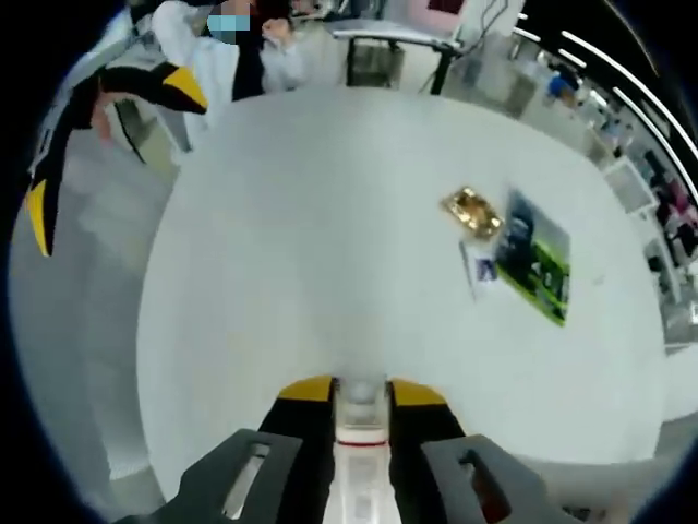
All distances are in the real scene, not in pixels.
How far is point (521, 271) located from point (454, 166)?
0.156 m

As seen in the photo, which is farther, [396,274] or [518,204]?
[518,204]

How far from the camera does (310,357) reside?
155 millimetres

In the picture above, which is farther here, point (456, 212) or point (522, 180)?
point (522, 180)

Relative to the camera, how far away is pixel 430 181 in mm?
241

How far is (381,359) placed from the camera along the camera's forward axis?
0.524 feet

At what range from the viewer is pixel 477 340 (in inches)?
6.76

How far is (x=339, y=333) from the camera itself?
6.48 inches

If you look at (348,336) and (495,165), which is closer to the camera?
(348,336)

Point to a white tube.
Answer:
[361,420]

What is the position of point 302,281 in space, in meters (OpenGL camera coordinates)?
(-0.048, -0.006, -0.178)

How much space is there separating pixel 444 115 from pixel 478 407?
0.440 meters

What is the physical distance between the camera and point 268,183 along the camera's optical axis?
0.715 feet

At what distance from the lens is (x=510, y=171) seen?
0.281m

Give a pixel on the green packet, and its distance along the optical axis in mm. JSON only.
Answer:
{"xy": [537, 262], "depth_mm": 209}

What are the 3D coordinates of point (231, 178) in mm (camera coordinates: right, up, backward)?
(-152, 110, -219)

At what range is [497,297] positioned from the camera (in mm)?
189

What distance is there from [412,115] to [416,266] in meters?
0.286

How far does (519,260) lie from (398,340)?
159 mm
